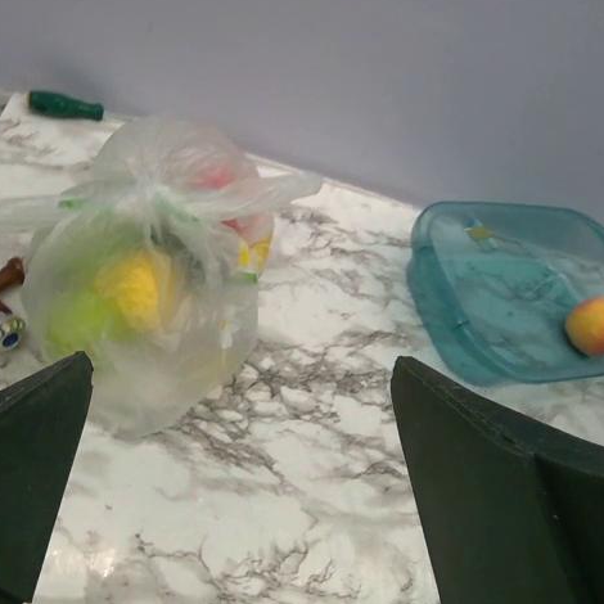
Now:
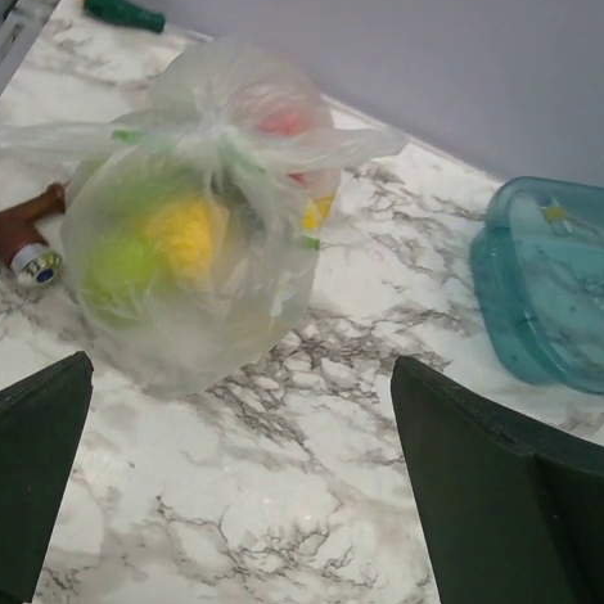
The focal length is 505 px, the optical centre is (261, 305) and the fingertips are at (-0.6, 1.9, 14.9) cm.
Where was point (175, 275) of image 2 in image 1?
[125, 316]
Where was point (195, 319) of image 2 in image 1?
[149, 354]
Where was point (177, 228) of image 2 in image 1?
[123, 275]
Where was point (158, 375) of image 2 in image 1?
[127, 420]
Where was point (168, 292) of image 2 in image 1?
[122, 333]
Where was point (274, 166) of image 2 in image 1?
[207, 215]
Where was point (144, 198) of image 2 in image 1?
[91, 253]
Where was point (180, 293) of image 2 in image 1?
[132, 332]
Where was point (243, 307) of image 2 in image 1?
[192, 339]
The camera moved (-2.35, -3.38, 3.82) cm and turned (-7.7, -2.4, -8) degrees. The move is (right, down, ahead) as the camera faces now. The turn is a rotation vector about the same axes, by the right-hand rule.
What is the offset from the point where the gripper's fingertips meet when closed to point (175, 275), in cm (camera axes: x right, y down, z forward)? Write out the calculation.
Same point in image 1: (125, 316)
Lens distortion: small
With the camera's turn undone = (125, 316) rotated by (7.7, 2.4, 8) degrees = (151, 231)
Shift in y = 231 - 275 = -44 px
Pixels from centre = 231 - 305 = -74 px
Depth = (focal length · move down - pixels from centre · move ahead) / shift = (505 · (-3.38) - (-74) · 3.82) / (-44) = (-1706.9 - (-282.68)) / (-44) = -1424.22 / (-44) = 32.4 cm
Right of the camera = (x - centre x) · depth / focal length = (175 - 261) · 32.4 / 505 = -5.5 cm
Down from the camera = (y - centre y) · depth / focal length = (275 - 305) · 32.4 / 505 = -1.9 cm
Offset = (right, down, depth) - fingertips = (-5.5, -1.9, 32.4) - (-0.6, 1.9, 14.9) = (-4.9, -3.8, 17.5) cm
Between the fingers? no
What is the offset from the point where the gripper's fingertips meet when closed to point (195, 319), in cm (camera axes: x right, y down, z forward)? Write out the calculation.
Same point in image 1: (149, 354)
Lens distortion: small
With the camera's turn undone = (149, 354) rotated by (7.7, 2.4, 8) degrees = (170, 272)
Shift in y = 272 - 319 = -47 px
Pixels from centre = 272 - 305 = -33 px
Depth = (focal length · move down - pixels from centre · move ahead) / shift = (505 · (-3.38) - (-33) · 3.82) / (-47) = (-1706.9 - (-126.06)) / (-47) = -1580.84 / (-47) = 33.6 cm
Right of the camera = (x - centre x) · depth / focal length = (195 - 261) · 33.6 / 505 = -4.4 cm
Down from the camera = (y - centre y) · depth / focal length = (319 - 305) · 33.6 / 505 = 0.9 cm
Offset = (right, down, depth) - fingertips = (-4.4, 0.9, 33.6) - (-0.6, 1.9, 14.9) = (-3.8, -1.0, 18.7) cm
Between the fingers? no
